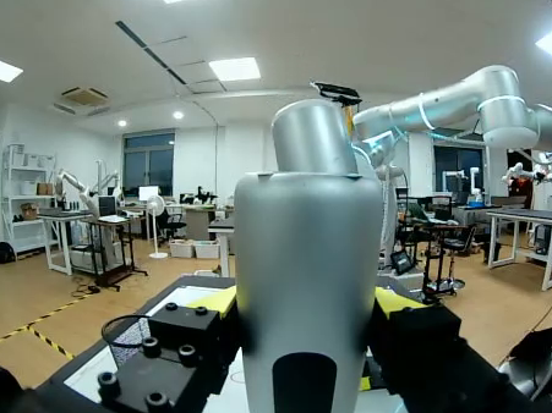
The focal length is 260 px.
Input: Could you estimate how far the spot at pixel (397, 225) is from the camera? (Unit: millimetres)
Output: around 2230 mm
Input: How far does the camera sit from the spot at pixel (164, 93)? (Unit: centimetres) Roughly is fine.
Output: around 363 cm
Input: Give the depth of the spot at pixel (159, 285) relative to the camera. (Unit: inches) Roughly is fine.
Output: around 103 in
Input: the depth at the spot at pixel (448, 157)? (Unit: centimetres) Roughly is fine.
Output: around 466 cm
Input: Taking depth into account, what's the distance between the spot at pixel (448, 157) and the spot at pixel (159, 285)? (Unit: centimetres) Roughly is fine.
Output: around 579 cm
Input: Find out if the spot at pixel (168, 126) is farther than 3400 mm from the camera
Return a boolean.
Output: true
